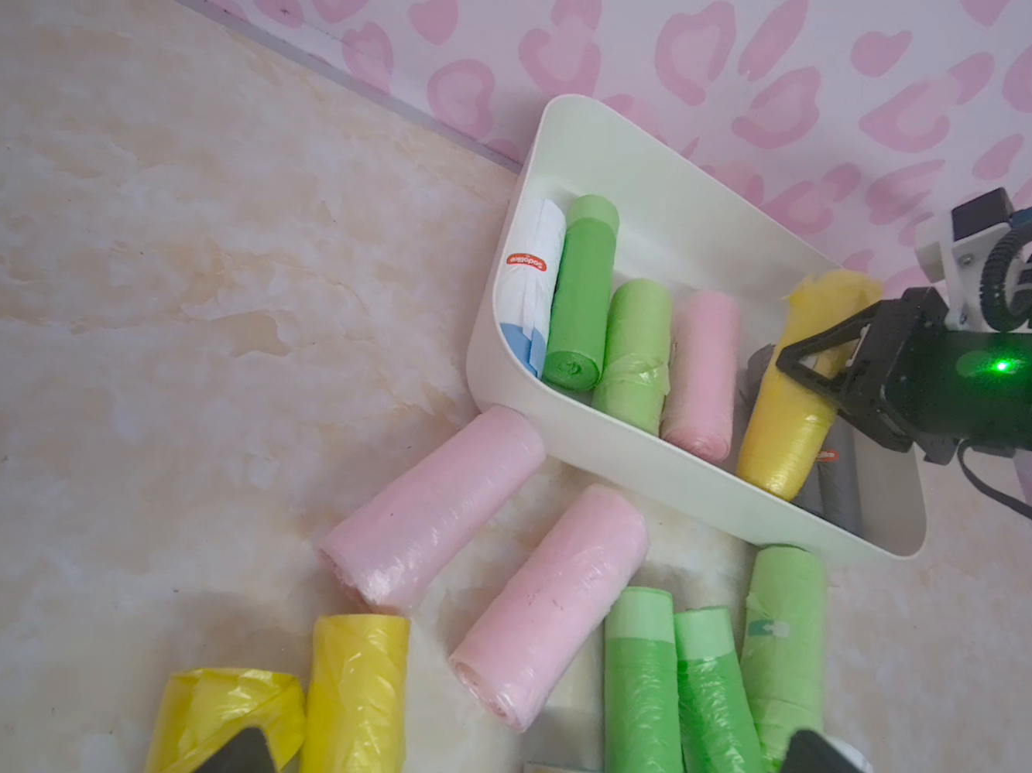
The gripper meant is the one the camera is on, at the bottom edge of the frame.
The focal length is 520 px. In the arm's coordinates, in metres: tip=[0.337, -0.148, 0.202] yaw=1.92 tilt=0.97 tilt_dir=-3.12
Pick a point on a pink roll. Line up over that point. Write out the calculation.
Pink roll: at (704, 378)
Where the gripper would land: (371, 734)
Gap right in the image: about 0.212 m
Gap up in the image: about 0.219 m
Image right, in the arm's axes = (cos(yaw), sin(yaw)) = (cos(1.92), sin(1.92)) = (-0.342, 0.940)
Image up, in the arm's axes = (-sin(yaw), cos(yaw)) = (-0.940, -0.342)
Move = gap right * image right + gap up * image up = 0.212 * (-0.342, 0.940) + 0.219 * (-0.940, -0.342) = (-0.278, 0.124) m
Target = tip + move = (0.337, -0.148) + (-0.278, 0.124) = (0.059, -0.024) m
Distance to move = sqrt((-0.278)^2 + 0.124^2) = 0.304 m
Lined up already (within 0.02 m)? 0.304 >= 0.02, so no
